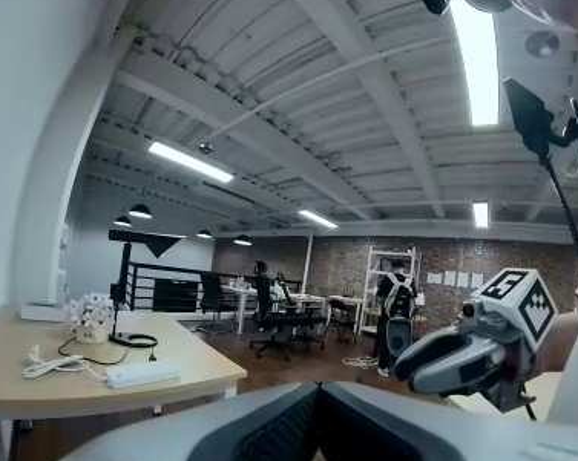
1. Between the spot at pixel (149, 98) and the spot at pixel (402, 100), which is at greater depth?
the spot at pixel (149, 98)
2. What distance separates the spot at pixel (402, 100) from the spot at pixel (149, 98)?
roughly 2.82 metres
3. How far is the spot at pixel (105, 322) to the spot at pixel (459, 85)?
roughly 2.92 metres
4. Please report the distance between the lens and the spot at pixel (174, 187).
roughly 5.19 metres
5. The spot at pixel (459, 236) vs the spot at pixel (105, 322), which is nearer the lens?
the spot at pixel (105, 322)
